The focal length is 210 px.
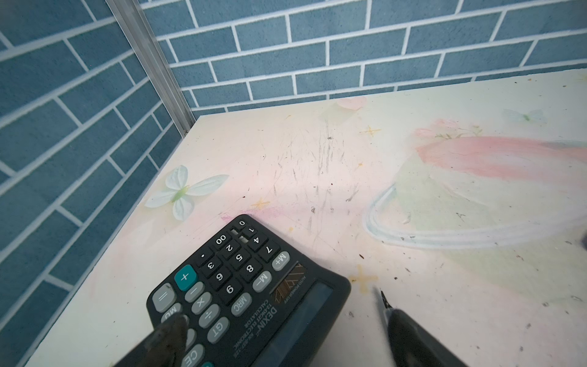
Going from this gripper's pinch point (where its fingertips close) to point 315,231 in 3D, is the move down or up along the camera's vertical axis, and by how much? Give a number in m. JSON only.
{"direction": "up", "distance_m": 0.021}

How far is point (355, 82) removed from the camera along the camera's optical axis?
380 mm

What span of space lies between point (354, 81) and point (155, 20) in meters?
0.359

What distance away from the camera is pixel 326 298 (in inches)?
5.46

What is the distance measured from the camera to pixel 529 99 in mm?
297

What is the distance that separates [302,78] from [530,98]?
0.343 metres

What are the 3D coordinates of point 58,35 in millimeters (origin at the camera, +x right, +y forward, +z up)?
(-301, 275, 206)

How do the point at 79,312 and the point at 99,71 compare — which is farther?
the point at 99,71

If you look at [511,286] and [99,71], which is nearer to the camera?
[511,286]

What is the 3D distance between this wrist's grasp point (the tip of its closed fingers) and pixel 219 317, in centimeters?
8.1

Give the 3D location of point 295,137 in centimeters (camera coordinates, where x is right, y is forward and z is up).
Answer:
(1.6, 33.2, 9.4)

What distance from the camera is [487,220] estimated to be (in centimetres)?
19.2

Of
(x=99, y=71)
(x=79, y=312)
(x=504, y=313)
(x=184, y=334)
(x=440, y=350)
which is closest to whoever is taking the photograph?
(x=440, y=350)

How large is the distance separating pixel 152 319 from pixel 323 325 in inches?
5.42

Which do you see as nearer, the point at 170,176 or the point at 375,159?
the point at 375,159

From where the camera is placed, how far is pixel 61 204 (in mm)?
272

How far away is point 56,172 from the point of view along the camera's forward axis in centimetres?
26.7

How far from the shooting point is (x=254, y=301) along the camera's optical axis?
0.154 m

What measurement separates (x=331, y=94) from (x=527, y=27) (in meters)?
0.287

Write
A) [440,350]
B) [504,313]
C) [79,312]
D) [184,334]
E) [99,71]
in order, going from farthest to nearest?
[99,71], [79,312], [504,313], [184,334], [440,350]

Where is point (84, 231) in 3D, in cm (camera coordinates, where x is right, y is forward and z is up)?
(-28.8, 29.4, -3.9)

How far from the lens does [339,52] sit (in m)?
0.351

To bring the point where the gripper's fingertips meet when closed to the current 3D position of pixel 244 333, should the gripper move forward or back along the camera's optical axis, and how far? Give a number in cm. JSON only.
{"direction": "forward", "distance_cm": 4.6}

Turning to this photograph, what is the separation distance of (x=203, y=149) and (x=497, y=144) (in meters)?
0.418

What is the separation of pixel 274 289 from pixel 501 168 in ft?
0.902

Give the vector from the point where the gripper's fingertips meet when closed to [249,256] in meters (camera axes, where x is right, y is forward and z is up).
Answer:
(-0.031, 0.088, 0.005)

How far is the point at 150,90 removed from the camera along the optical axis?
41.0cm
